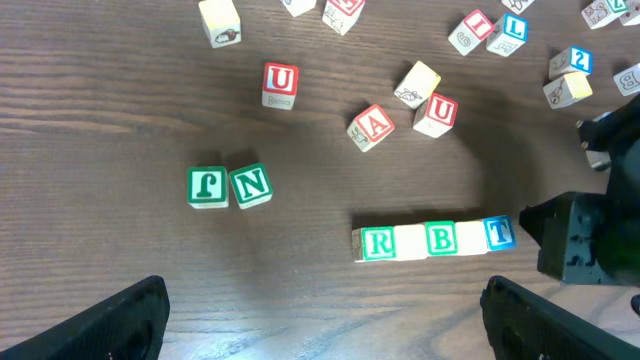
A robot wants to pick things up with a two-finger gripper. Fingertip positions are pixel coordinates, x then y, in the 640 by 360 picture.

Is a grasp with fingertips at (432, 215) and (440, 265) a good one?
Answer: Yes

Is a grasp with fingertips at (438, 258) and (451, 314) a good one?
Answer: No

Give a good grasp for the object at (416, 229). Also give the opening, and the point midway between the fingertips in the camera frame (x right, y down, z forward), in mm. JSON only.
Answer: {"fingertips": [[424, 213], [433, 267]], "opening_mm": 52, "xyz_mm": [102, 57, 312]}

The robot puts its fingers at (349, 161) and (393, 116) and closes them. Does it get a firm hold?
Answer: Yes

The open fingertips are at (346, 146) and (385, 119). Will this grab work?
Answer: Yes

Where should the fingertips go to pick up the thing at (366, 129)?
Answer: [[339, 114], [395, 141]]

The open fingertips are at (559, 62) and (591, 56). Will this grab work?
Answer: No

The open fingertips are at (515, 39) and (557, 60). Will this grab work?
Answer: No

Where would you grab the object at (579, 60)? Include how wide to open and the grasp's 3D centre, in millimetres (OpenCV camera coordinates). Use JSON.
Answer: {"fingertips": [[555, 52], [562, 114]], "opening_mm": 84, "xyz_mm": [285, -118, 388]}

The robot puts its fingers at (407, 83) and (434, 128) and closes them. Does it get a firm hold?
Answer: No

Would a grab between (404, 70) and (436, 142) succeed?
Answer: Yes

